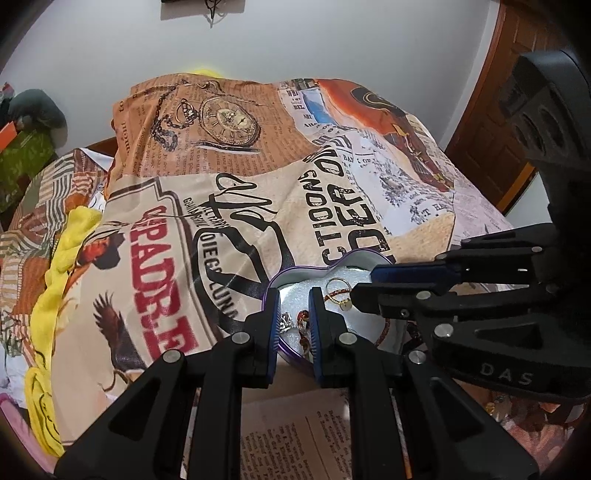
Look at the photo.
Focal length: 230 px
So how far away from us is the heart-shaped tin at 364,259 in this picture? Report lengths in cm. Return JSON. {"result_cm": 16.5}
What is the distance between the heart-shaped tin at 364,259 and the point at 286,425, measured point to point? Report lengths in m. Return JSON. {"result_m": 0.132}
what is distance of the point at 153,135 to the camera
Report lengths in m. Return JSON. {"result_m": 0.289}
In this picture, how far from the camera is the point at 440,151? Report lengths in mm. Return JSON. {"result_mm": 456}
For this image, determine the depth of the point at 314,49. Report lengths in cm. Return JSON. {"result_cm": 92.8}
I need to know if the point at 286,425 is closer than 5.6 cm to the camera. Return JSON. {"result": false}
